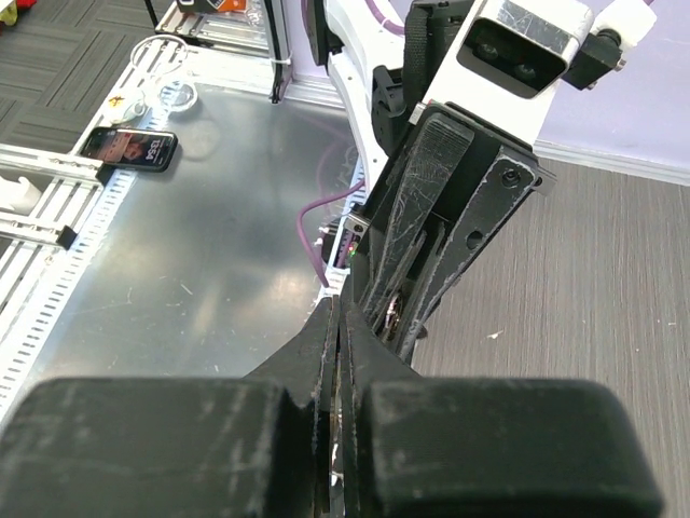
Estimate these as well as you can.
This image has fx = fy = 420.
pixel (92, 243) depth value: 615 millimetres
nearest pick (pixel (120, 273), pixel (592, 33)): pixel (592, 33)
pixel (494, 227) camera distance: 200 millimetres
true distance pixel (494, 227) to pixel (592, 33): 85 millimetres
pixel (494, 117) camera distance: 196 millimetres
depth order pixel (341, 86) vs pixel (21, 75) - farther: pixel (21, 75)
